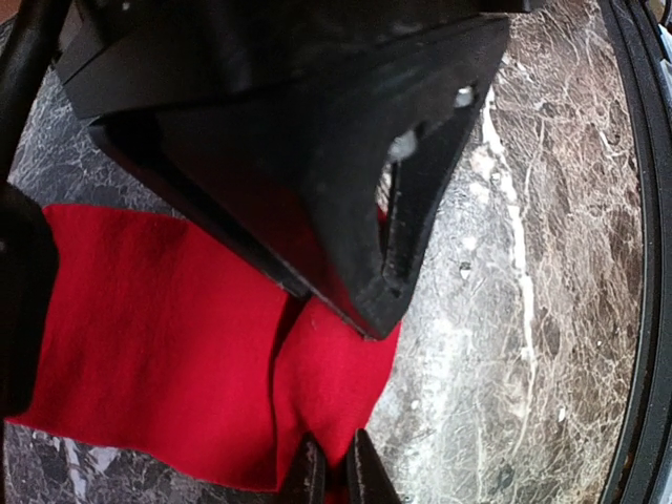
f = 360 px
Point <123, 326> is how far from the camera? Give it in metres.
0.097

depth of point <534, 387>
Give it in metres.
0.112

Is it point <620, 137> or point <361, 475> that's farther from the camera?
point <620, 137>

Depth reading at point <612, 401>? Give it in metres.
0.112

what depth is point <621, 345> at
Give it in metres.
0.118

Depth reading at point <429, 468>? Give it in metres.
0.104

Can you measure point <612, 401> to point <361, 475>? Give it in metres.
0.127

